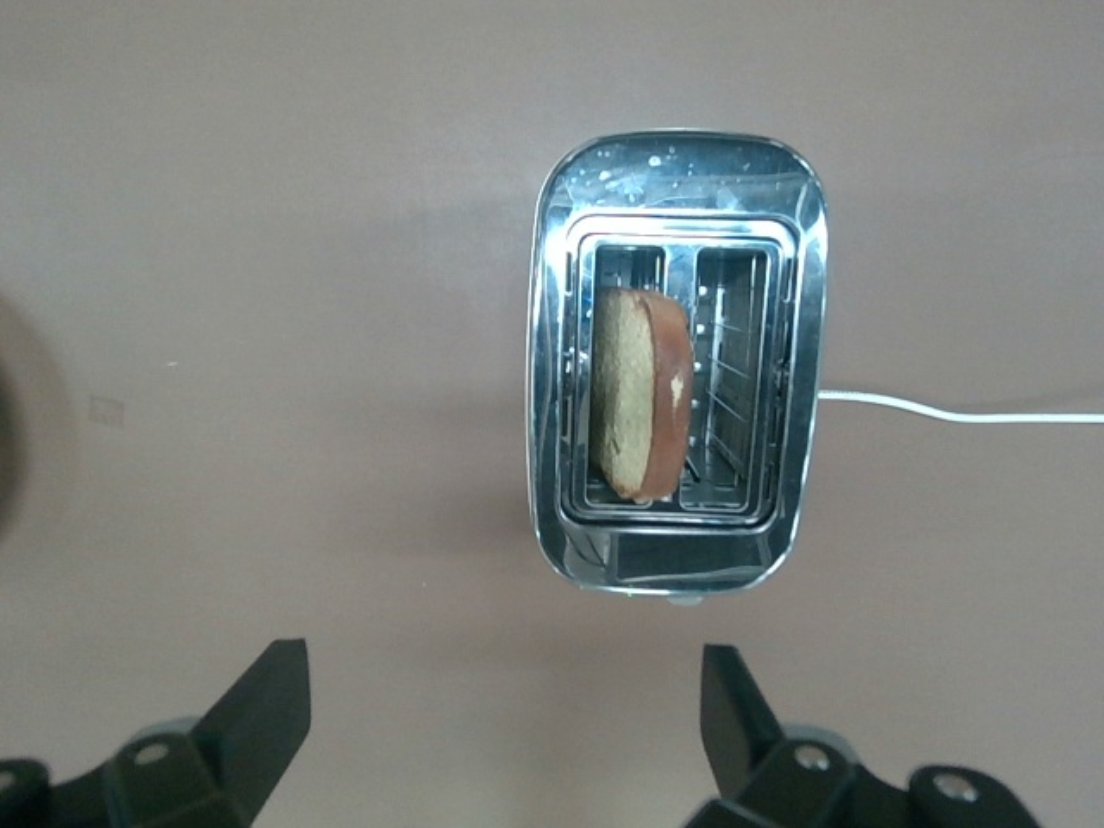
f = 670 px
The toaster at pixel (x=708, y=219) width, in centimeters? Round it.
~15 cm
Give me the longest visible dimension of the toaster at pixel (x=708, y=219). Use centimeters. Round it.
~24 cm
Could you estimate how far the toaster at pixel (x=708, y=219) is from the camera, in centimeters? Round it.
~33 cm
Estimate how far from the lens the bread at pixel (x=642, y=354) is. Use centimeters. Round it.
~32 cm
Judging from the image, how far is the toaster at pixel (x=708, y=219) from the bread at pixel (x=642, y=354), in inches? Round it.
~3 in
